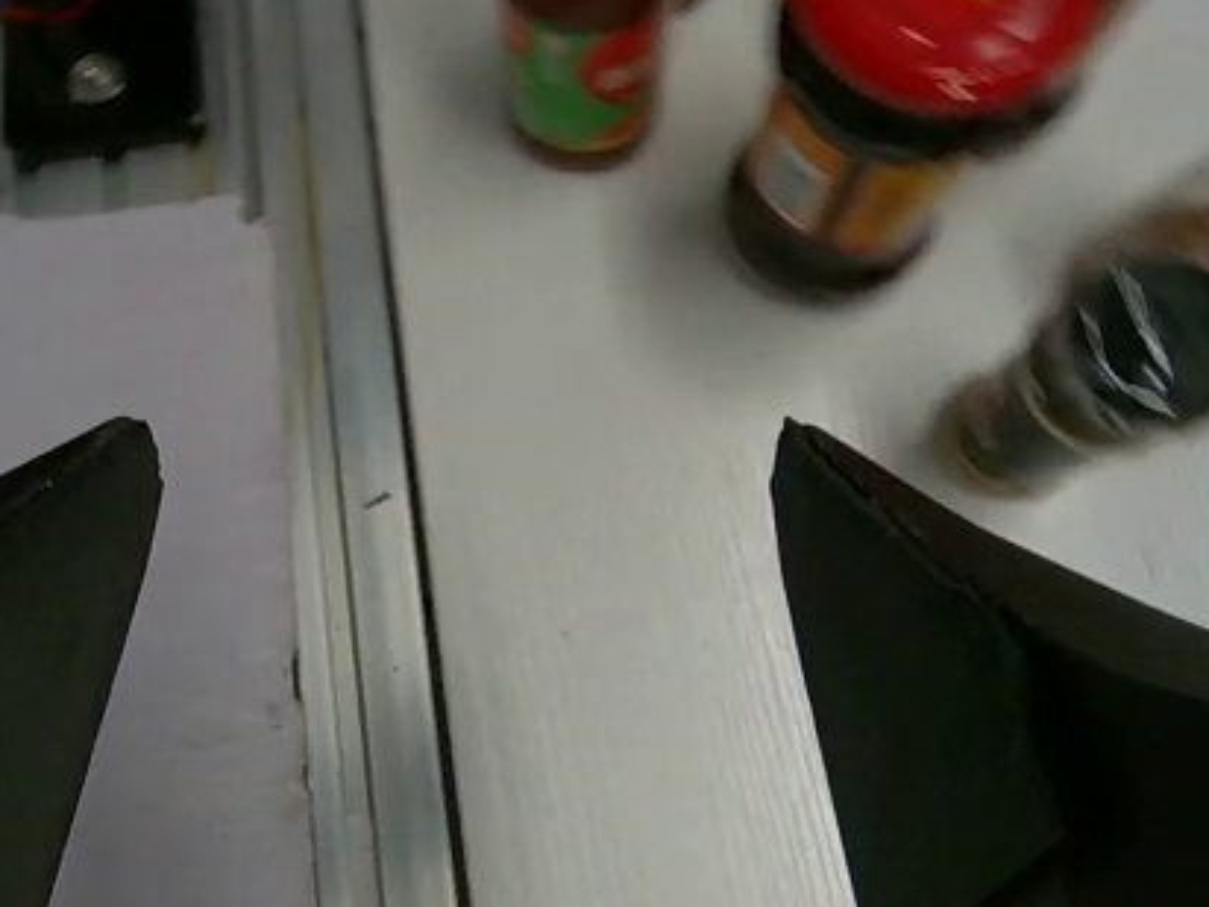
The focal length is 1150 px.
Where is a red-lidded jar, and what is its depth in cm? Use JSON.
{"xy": [937, 7], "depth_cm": 24.3}
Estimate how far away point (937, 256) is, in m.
0.368
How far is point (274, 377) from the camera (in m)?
0.360
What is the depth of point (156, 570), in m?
0.340
